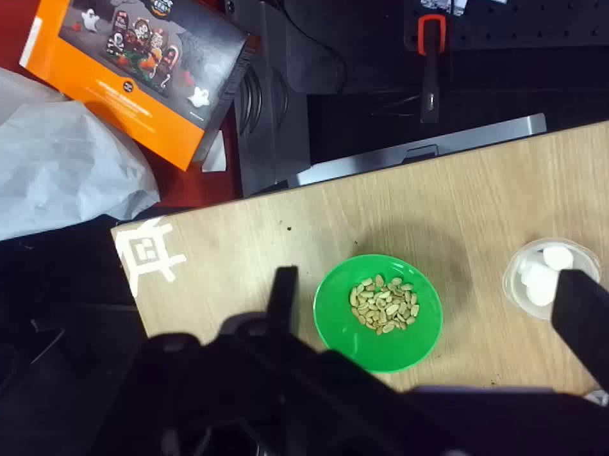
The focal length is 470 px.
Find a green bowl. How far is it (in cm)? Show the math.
Location: (389, 352)
Opposite edges: (323, 279), (434, 344)
Size in the image = √((434 − 323)² + (344 − 279)²) = 129 px
Physical size ≈ 16.0 cm
Depth = focal length × physical size / size in the image = 470 × 16.0 / 129 = 58.3 cm
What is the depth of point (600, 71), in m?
0.504
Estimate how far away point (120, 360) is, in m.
1.648
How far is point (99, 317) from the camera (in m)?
1.608
